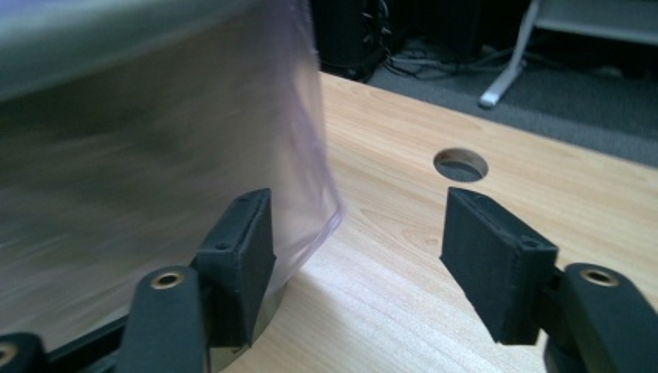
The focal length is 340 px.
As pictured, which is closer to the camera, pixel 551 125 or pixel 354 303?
pixel 354 303

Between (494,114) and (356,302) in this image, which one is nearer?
(356,302)

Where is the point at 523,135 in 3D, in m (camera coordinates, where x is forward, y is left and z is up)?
(0.345, -0.201, 0.052)

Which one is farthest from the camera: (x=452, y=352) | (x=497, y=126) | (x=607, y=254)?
(x=497, y=126)

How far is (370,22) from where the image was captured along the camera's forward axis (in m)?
1.651

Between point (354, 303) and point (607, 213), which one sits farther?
point (607, 213)

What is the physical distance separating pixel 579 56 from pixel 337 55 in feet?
3.977

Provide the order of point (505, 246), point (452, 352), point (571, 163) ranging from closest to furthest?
1. point (505, 246)
2. point (452, 352)
3. point (571, 163)

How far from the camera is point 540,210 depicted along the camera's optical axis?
275 mm

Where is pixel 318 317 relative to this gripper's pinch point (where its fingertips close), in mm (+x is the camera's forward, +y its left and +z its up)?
(109, 15, -79)

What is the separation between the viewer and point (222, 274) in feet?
0.223

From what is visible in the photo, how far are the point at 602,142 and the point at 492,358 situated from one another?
4.949 ft

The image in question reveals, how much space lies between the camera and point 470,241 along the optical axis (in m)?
0.087

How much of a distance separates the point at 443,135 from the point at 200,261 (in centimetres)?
32.5

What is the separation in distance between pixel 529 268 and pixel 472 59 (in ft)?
6.162

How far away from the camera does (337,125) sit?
0.374 meters

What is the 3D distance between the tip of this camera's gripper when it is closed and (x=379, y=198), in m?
0.185

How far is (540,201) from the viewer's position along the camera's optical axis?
282 millimetres

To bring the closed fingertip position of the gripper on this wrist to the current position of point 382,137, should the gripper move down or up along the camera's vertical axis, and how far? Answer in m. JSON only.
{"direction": "up", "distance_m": 0.058}

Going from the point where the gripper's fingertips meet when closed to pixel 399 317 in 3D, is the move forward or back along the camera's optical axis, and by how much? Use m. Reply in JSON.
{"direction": "forward", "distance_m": 0.106}

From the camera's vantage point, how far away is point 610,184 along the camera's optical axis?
0.292 meters

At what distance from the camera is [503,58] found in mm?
1750

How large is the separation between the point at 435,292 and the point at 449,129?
0.636 ft

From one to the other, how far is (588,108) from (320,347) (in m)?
1.775

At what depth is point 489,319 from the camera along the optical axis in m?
0.079

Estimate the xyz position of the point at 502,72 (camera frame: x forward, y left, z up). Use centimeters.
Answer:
(173.6, -89.9, 59.1)

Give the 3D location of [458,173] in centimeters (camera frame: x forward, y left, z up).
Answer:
(31.8, -12.3, 1.2)
